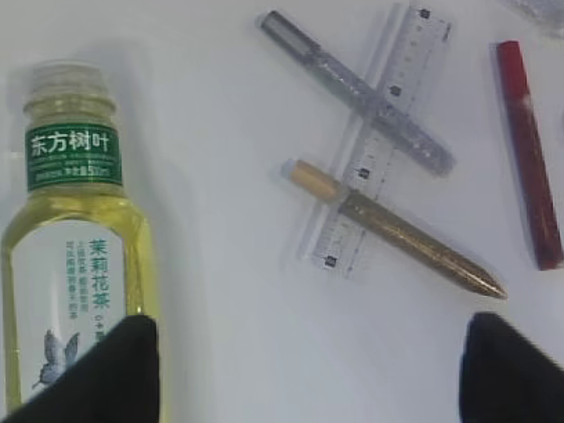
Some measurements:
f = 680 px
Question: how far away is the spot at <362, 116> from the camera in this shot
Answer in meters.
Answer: The spot at <362, 116> sits about 0.369 meters away.

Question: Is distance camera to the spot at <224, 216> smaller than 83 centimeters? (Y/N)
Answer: Y.

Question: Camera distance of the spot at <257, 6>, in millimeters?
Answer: Roughly 376 millimeters.

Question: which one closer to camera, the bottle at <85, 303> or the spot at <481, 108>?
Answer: The bottle at <85, 303>, I think.

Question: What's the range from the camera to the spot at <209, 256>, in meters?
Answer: About 0.350 meters.

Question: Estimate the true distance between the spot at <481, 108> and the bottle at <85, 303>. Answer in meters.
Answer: Around 0.242 meters, point to point.

